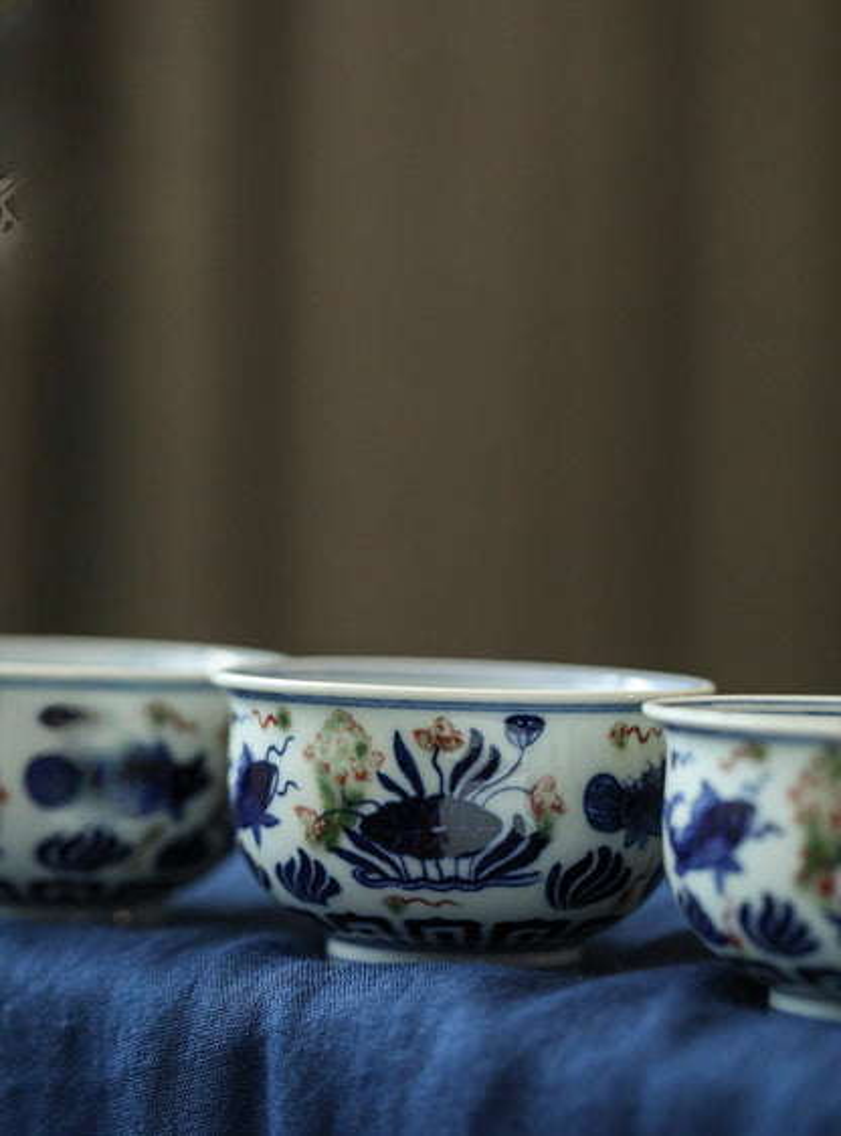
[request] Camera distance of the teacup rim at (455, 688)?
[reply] 41.0 centimeters.
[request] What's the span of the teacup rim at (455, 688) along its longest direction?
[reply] 7.4 centimeters.
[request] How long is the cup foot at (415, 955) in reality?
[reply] 3.5 centimeters.
